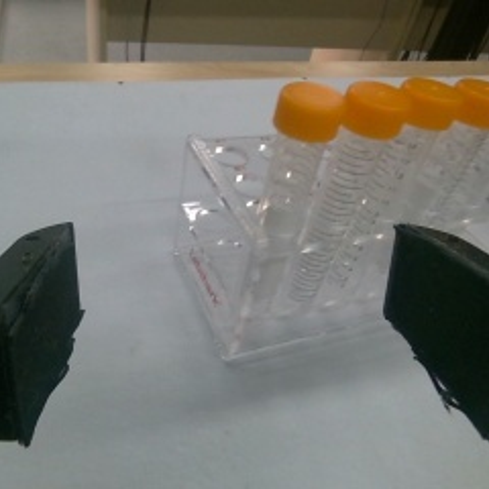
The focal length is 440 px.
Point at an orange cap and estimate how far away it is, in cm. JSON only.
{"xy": [308, 113], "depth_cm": 13.2}
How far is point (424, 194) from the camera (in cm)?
18.0
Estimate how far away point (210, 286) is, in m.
0.208
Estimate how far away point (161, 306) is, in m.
0.224
